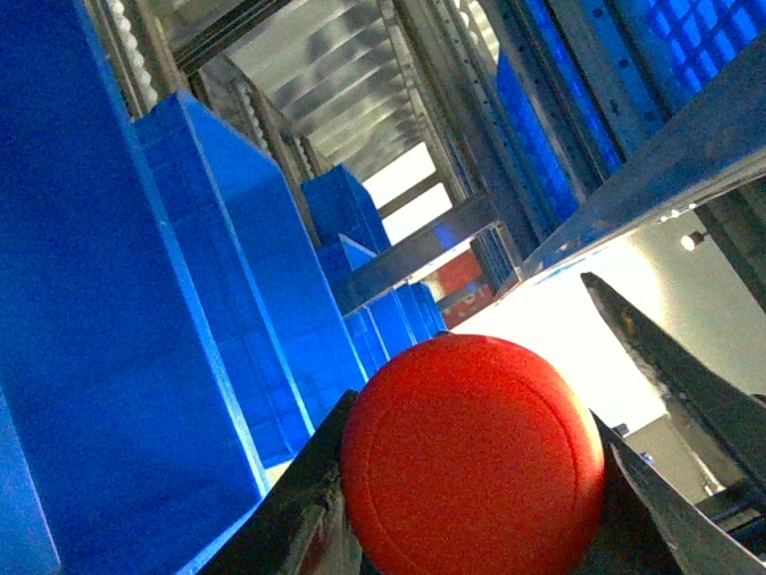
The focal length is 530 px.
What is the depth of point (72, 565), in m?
0.379
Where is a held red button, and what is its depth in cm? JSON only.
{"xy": [469, 486], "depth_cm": 7.1}
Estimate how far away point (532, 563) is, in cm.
7.0
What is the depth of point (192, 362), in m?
0.380
